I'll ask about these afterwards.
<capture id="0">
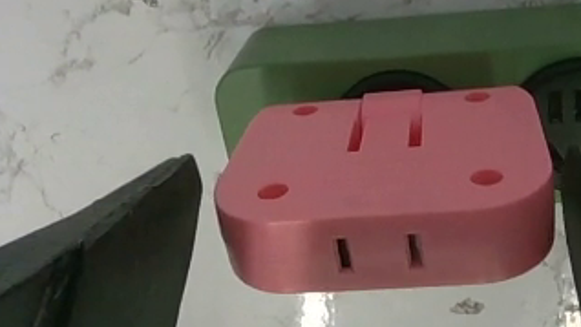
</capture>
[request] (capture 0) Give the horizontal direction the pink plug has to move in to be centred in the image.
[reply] left
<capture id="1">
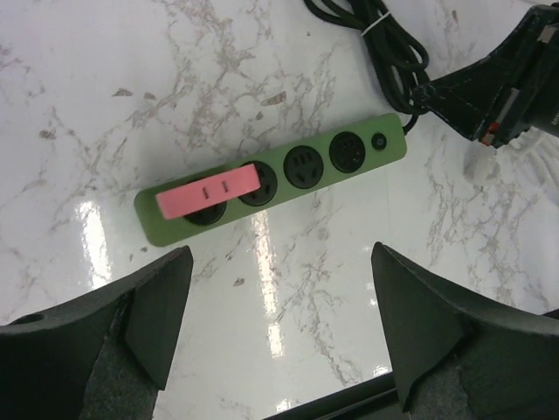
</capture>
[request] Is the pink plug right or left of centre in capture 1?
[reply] left
